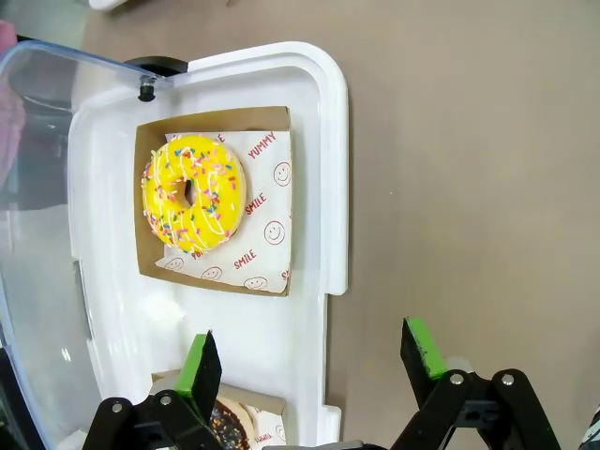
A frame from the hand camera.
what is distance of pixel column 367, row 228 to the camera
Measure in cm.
around 24.3 centimetres
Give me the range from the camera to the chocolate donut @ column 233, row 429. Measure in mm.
around 266 millimetres
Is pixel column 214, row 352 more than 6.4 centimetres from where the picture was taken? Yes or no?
yes
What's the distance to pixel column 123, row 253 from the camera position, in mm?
around 323 millimetres
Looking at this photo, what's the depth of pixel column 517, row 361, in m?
around 0.215 metres
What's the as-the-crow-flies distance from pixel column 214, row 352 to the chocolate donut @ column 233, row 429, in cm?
around 18.6 centimetres
